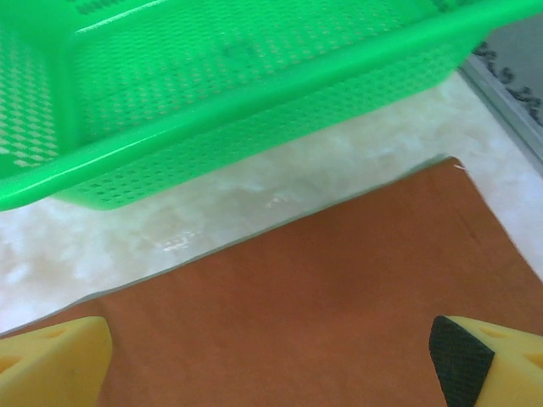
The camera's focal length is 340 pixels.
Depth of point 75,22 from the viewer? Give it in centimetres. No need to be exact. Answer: 30 centimetres
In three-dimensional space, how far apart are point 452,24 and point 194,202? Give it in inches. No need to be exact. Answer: 7 inches
